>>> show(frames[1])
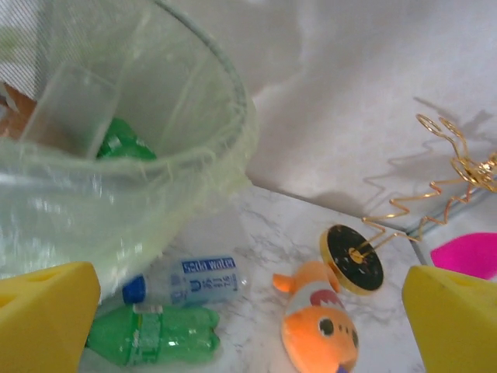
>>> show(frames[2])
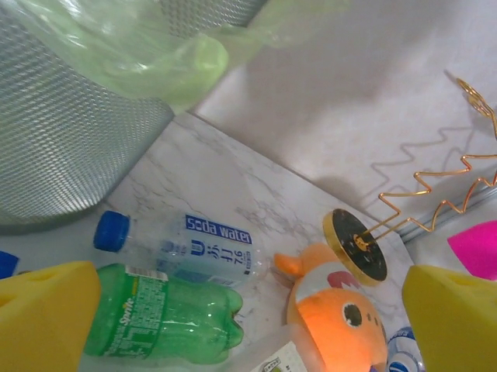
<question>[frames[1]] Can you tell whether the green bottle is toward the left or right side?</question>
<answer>left</answer>
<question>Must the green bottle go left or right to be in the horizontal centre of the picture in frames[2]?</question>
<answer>right</answer>
